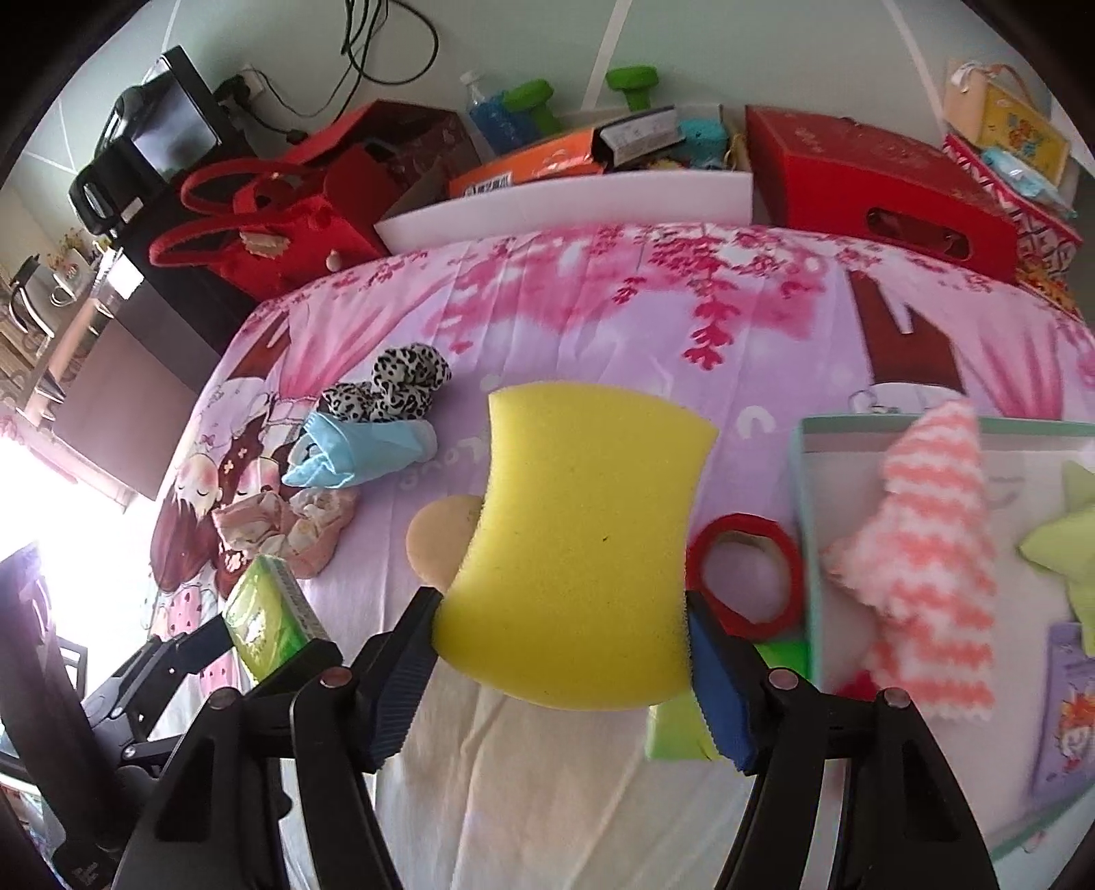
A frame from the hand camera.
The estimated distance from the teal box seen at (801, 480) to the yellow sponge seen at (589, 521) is 10.5cm.
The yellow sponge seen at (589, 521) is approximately 6.0cm in width.
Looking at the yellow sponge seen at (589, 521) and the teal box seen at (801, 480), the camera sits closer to the yellow sponge.
